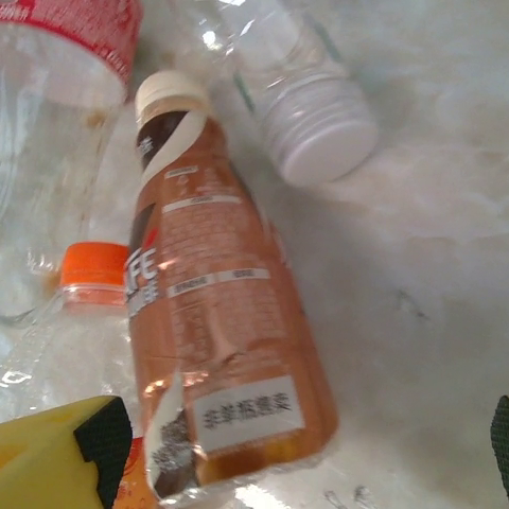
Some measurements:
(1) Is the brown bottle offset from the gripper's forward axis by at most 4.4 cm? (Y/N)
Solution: Y.
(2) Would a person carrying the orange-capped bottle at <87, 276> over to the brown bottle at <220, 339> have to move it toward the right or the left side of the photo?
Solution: Right.
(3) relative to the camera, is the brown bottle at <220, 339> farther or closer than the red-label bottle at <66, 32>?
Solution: Closer.
